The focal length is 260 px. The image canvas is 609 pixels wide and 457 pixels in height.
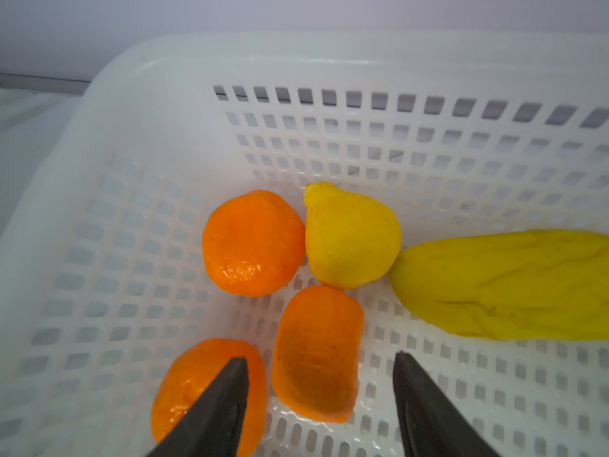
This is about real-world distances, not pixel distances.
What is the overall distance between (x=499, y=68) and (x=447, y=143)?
0.032 meters

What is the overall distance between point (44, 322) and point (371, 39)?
16.4 centimetres

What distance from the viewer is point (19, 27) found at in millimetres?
261

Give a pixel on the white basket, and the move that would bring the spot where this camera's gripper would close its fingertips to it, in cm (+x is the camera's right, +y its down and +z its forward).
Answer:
[312, 51], offset (-0.1, -11.1, 0.0)

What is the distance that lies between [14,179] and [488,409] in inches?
17.54

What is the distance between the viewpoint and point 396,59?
8.7 cm

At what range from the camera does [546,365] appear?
0.135 meters

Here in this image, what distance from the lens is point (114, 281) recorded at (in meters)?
0.129

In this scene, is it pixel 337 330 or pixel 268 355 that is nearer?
pixel 337 330

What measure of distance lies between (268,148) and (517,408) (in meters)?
0.188

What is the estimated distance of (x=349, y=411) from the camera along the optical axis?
0.400 ft

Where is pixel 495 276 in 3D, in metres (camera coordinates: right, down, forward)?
(0.086, 0.020, 0.111)

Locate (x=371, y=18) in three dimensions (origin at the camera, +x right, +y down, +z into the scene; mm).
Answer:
(41, -121, 152)

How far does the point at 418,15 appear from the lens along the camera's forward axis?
0.467 feet

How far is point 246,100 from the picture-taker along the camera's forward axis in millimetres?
123

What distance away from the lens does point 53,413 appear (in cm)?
11.6

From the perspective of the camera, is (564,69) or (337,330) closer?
(564,69)

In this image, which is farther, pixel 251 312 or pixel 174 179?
pixel 251 312
